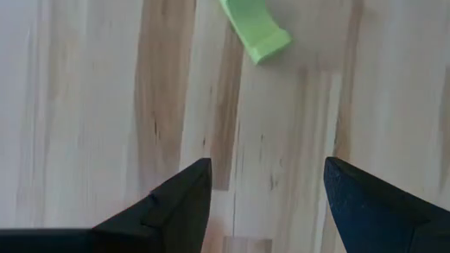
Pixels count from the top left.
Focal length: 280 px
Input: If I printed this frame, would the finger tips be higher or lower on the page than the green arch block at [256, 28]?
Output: Lower
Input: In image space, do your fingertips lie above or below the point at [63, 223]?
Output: Above
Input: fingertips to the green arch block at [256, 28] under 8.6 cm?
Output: Nope
